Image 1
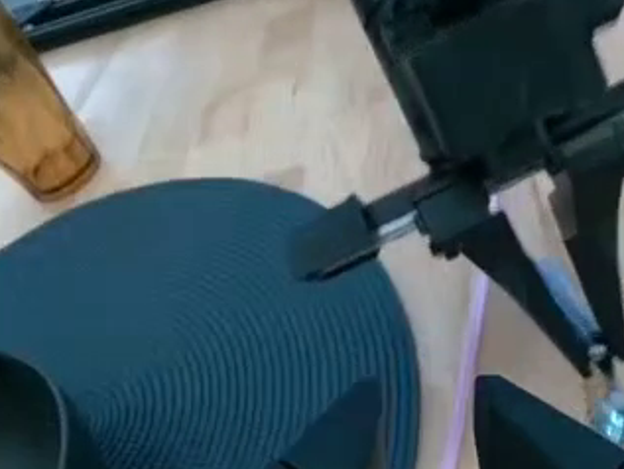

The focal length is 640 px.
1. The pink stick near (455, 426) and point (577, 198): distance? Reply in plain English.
Somewhere around 11.7 centimetres.
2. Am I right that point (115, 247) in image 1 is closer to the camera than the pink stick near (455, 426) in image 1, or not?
No.
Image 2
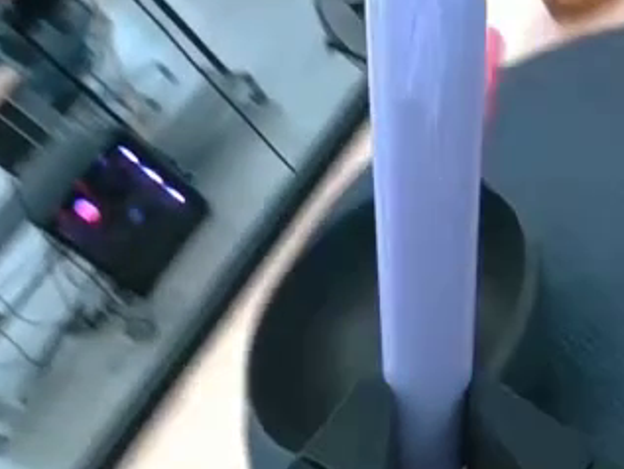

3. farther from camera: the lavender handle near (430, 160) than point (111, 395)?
No.
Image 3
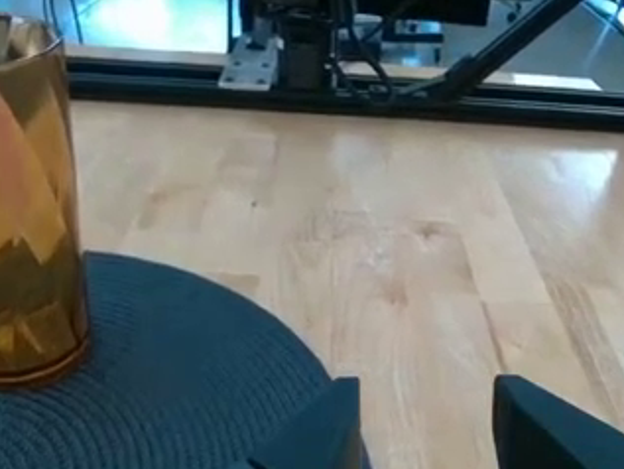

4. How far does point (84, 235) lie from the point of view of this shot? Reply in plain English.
About 44.4 centimetres.
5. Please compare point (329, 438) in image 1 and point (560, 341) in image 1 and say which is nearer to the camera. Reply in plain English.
It looks like point (329, 438) in image 1 is nearer.
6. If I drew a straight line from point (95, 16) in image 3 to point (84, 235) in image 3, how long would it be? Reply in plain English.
330.1 centimetres or so.
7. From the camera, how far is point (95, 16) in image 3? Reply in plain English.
About 341.5 centimetres.
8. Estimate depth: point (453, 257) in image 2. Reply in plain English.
Around 8.8 centimetres.
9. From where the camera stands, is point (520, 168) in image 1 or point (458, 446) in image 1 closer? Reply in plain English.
Point (520, 168) in image 1 sits closer.
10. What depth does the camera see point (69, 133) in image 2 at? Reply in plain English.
280.3 centimetres or so.
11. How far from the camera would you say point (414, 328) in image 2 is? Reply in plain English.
Looks like 9.1 centimetres.
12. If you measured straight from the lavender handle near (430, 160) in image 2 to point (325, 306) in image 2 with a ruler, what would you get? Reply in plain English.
They're about 26.0 centimetres apart.
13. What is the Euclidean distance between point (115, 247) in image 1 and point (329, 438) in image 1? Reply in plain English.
My estimate is 39.0 centimetres.
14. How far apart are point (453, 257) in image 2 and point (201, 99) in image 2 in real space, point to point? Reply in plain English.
I get 360.5 centimetres.
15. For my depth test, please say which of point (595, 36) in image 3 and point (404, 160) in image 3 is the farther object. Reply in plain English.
point (595, 36) in image 3
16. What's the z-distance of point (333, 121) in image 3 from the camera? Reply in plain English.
The camera is 63.5 centimetres from point (333, 121) in image 3.
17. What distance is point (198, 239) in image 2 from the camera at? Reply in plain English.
Somewhere near 274.2 centimetres.
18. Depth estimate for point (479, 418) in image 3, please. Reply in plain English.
31.0 centimetres or so.
